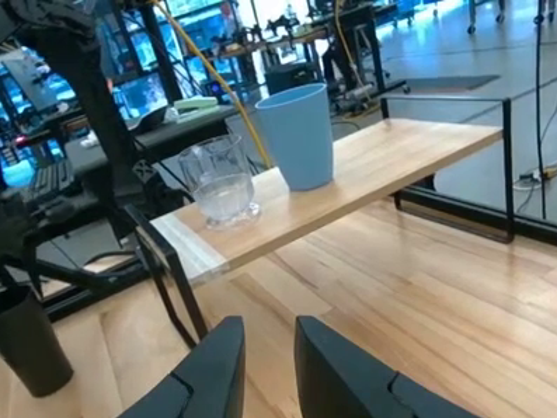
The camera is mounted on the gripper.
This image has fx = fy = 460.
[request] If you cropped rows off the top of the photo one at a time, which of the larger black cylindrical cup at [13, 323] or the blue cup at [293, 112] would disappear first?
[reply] The blue cup.
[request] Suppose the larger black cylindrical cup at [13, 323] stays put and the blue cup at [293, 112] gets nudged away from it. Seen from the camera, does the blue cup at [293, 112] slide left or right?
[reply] Right.
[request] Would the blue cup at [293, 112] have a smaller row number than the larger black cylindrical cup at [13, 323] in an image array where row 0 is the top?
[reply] Yes.
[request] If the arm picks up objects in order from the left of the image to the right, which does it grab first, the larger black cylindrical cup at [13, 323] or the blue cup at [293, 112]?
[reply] The larger black cylindrical cup.
